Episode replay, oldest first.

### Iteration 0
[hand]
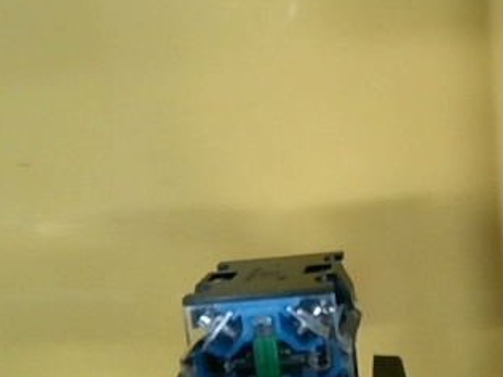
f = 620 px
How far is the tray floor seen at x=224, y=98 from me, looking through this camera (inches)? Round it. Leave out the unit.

7


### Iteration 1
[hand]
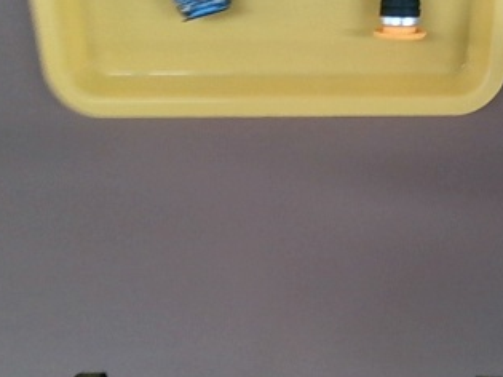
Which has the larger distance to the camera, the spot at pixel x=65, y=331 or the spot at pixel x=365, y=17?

spot at pixel x=65, y=331

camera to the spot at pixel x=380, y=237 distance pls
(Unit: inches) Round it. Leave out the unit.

21

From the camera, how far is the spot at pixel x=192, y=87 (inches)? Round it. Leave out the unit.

19

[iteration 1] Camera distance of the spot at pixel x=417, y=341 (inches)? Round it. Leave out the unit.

22

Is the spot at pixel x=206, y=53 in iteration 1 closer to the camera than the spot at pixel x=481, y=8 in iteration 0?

no

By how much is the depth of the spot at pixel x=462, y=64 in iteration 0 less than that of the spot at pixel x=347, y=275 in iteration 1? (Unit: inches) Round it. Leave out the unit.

15

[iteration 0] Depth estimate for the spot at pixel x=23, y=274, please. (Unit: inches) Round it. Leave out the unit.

9

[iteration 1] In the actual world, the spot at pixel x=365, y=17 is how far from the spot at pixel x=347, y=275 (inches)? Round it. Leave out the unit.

9

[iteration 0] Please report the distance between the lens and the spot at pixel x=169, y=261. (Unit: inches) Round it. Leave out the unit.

8

